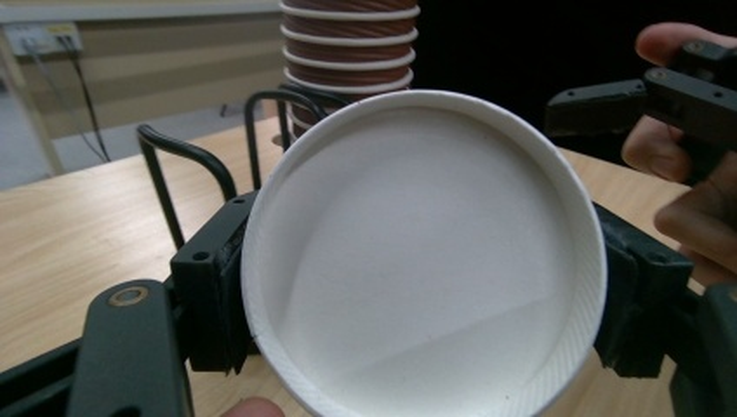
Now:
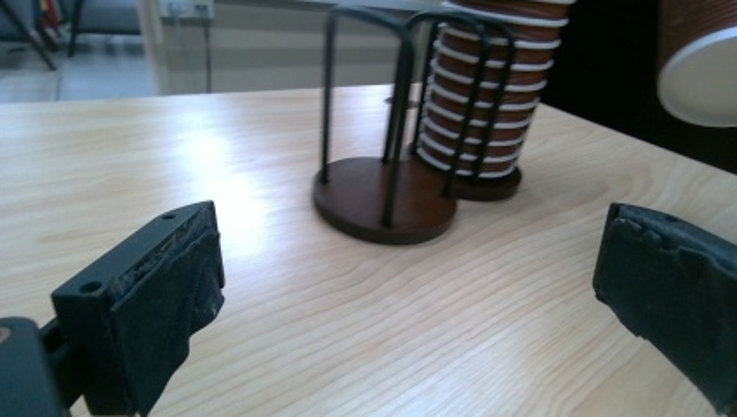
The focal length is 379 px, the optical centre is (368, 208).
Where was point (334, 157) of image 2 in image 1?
hidden
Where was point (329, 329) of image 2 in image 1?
out of view
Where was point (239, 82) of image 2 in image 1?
[130, 113]
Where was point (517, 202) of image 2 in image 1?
hidden
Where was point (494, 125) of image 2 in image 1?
hidden
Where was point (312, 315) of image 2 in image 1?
out of view
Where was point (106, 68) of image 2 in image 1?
out of view
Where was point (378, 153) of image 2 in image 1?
hidden
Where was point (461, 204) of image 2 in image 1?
hidden
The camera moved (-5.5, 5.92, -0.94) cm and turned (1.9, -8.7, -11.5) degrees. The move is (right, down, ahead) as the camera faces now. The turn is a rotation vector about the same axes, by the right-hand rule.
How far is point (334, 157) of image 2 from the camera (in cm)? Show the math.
Same point in image 1: hidden, so can't triangulate
Depth by eye ≈ 34.5 cm
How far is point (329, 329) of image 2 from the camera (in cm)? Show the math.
Same point in image 1: out of view, so can't triangulate
Depth by eye ≈ 18.1 cm
